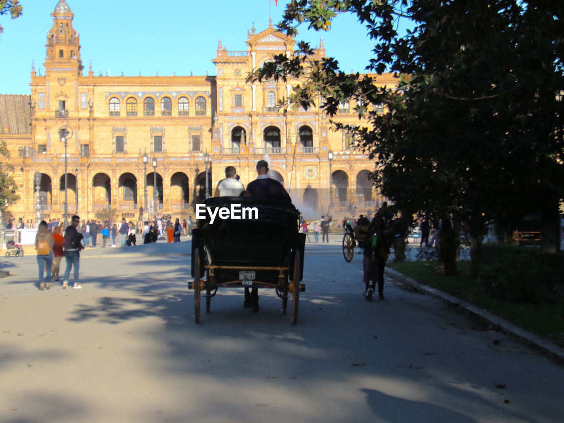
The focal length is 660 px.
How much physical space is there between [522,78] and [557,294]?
4298 millimetres

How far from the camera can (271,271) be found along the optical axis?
940cm

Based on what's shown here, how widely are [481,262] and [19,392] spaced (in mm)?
11572

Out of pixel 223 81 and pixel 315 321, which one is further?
pixel 223 81

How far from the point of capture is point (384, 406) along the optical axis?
5.23 m

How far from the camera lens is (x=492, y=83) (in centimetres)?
1088

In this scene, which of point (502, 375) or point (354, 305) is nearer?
point (502, 375)

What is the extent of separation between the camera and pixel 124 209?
72.2 meters

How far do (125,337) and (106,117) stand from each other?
69861mm

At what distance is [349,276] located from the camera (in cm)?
1794

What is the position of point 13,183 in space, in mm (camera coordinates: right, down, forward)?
(-8156, -858, 20034)

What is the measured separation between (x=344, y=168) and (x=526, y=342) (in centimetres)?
6000

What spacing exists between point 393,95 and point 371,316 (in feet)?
13.2

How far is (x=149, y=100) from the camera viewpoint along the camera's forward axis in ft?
251

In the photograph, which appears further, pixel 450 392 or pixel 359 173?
pixel 359 173

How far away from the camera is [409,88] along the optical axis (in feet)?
39.0

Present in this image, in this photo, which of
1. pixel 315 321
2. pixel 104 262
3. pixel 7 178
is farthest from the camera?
pixel 104 262

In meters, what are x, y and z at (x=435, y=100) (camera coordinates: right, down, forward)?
(2.45, -1.77, 10.60)

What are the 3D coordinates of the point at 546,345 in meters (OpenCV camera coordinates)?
(2.97, 1.51, 7.48)

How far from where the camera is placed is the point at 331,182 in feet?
206

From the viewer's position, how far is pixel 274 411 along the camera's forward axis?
505 centimetres

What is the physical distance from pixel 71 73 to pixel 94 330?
70756mm

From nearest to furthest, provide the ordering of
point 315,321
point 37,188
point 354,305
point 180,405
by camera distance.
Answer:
point 180,405, point 315,321, point 354,305, point 37,188
